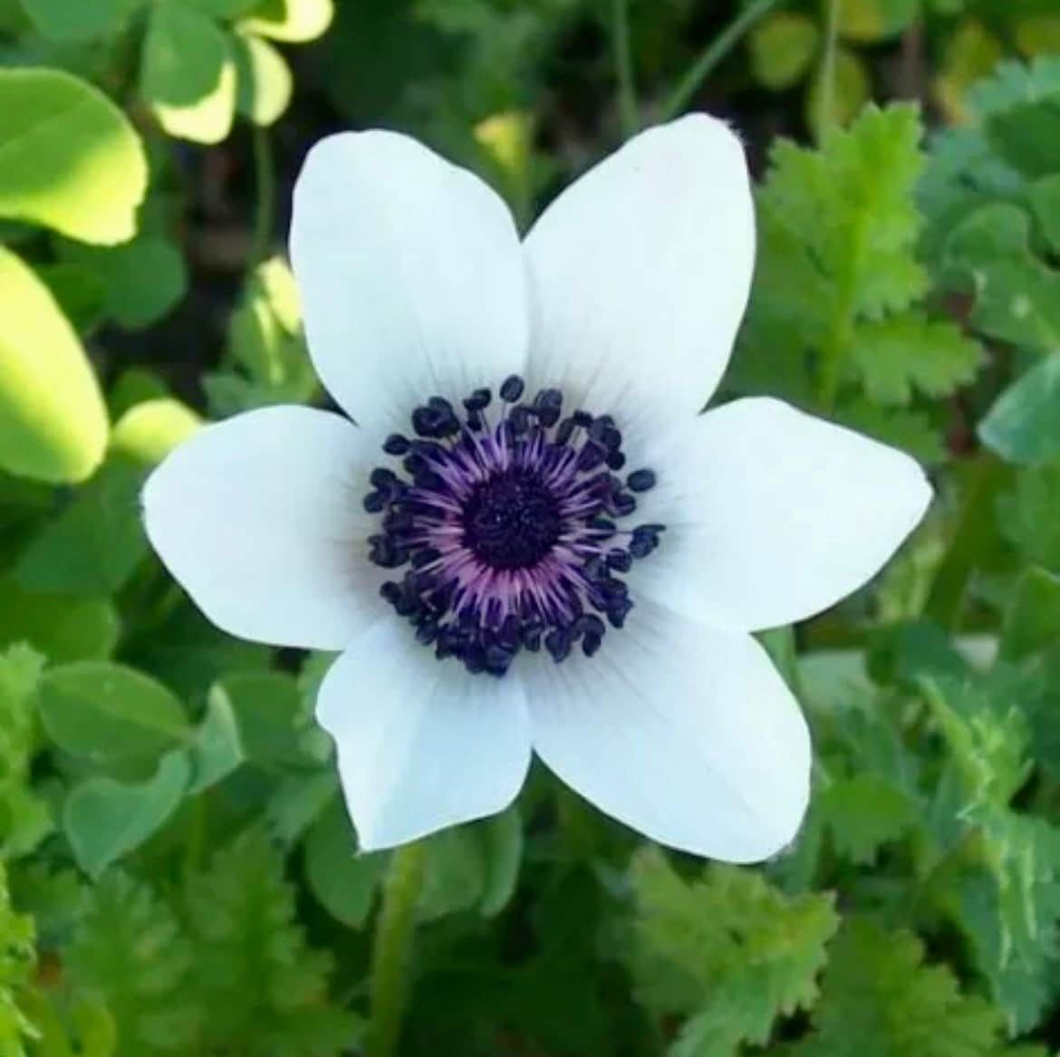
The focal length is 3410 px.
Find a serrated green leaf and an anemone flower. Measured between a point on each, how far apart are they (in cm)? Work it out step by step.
Serrated green leaf: pixel (725, 946), depth ≈ 26.1 cm
Anemone flower: pixel (535, 496), depth ≈ 24.4 cm
Difference in the image plane ≈ 3.7 cm
Depth difference = 26.1 - 24.4 = 1.7 cm
Distance = √(difference in the image plane² + depth difference²) = √(3.7² + 1.7²) = 4.1 cm
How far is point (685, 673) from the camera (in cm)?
23.6
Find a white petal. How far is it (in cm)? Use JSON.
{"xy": [644, 272], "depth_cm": 23.5}
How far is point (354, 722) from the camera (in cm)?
22.7
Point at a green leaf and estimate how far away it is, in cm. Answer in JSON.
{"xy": [260, 962], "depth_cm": 26.9}
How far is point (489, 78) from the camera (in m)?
0.330
